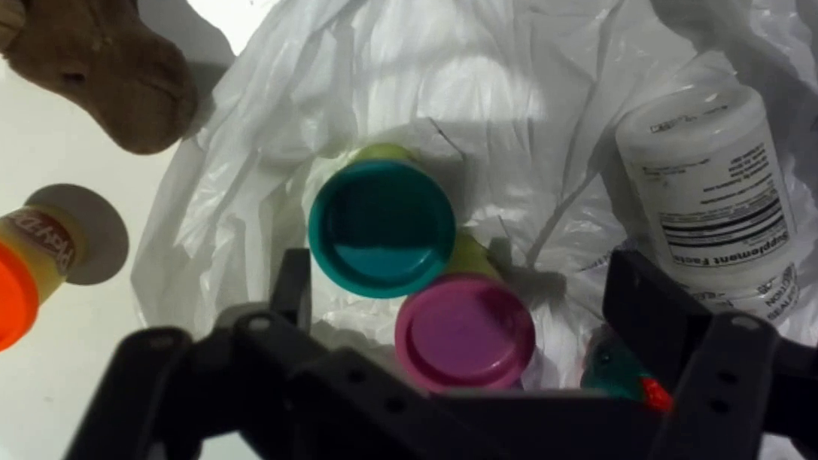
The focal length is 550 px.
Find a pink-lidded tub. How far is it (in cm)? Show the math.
Position in the image: (464, 334)
Edge pixels: (394, 333), (534, 328)
Size in pixels = √((534 − 394)² + (333 − 328)²) = 140 px
Physical size ≈ 5.0 cm
Depth = focal length × physical size / size in pixels = 550 × 5.0 / 140 = 19.6 cm
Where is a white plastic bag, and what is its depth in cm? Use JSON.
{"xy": [460, 61], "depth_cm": 21.7}
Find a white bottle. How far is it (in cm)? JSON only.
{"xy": [712, 197], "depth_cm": 18.5}
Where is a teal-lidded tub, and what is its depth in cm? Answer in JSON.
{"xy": [381, 229], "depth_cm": 19.0}
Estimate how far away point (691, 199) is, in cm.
18.8
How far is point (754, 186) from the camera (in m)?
0.18
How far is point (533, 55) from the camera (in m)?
0.21
